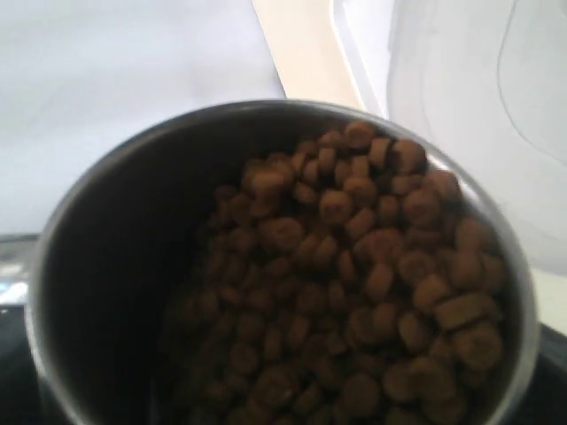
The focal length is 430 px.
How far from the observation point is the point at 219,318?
0.083 m

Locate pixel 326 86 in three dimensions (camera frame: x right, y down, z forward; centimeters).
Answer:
(4.9, -11.6, 47.6)

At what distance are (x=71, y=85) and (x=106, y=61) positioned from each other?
5.1 cm

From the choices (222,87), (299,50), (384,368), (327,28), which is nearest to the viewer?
(384,368)

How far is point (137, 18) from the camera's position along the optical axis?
554mm

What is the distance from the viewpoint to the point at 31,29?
1.689 feet

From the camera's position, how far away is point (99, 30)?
53.7cm

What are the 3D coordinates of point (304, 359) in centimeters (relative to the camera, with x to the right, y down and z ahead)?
(0.4, 2.7, 7.0)

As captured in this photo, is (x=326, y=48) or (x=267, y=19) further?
(x=267, y=19)

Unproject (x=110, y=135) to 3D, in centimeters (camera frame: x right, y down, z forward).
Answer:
(-20.0, -6.7, 51.1)

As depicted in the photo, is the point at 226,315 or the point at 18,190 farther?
the point at 18,190

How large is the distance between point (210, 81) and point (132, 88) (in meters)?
0.096

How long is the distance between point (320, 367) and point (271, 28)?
540mm

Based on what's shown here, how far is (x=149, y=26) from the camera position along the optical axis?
556mm

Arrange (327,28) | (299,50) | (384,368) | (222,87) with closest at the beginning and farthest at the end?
(384,368), (327,28), (299,50), (222,87)

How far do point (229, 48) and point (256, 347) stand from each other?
554 millimetres

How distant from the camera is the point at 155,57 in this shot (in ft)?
1.800

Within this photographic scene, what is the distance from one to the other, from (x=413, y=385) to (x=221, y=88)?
0.537 metres

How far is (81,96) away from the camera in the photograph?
513mm

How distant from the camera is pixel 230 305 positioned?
8.6 centimetres

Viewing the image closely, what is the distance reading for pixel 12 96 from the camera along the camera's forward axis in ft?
1.617

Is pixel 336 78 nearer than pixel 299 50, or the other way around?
pixel 336 78

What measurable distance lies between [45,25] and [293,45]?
0.964 feet
